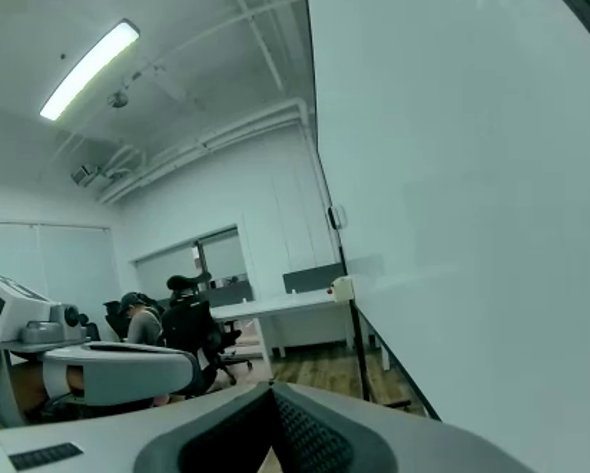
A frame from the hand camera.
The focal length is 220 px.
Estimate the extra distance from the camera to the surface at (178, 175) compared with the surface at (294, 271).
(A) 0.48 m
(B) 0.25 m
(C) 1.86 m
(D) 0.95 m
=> (A)
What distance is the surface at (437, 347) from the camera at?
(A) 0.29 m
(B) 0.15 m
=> (A)
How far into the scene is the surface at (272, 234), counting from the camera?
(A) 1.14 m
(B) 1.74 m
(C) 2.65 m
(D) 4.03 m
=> (C)
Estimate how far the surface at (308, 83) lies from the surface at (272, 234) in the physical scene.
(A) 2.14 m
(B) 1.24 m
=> (A)
